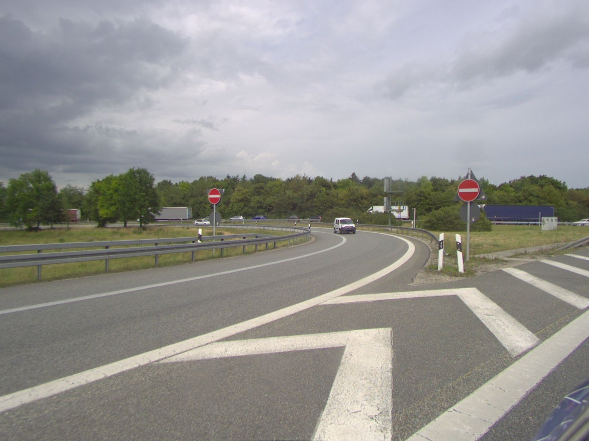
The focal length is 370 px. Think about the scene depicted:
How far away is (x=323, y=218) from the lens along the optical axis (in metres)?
74.5

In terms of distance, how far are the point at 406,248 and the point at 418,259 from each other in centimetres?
509

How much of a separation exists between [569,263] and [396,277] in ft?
22.2

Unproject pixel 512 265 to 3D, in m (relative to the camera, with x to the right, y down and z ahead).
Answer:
(6.48, 1.30, 11.13)

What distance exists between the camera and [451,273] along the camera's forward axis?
9.86 meters

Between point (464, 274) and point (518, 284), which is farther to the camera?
point (464, 274)

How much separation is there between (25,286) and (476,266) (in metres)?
12.3

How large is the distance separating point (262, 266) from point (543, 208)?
3137 inches

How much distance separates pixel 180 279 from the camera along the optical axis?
9372 mm

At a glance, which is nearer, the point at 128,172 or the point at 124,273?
the point at 124,273

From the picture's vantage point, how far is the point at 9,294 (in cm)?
752

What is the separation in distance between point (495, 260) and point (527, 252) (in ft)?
12.8

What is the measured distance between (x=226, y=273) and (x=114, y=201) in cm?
7565

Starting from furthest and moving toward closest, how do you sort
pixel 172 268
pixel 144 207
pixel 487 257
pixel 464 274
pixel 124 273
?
pixel 144 207
pixel 487 257
pixel 172 268
pixel 124 273
pixel 464 274

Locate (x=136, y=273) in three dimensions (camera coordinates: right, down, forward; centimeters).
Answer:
(-468, 151, 1065)

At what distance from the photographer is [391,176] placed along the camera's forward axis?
153 feet

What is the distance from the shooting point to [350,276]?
30.5ft

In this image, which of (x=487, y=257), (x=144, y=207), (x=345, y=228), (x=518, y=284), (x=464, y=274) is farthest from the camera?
(x=144, y=207)

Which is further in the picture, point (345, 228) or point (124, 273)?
point (345, 228)

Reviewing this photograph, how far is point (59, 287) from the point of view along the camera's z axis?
8.22 meters

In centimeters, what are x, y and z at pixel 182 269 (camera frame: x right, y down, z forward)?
(-358, 149, 1159)

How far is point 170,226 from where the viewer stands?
7864 centimetres

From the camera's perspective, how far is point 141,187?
72304mm
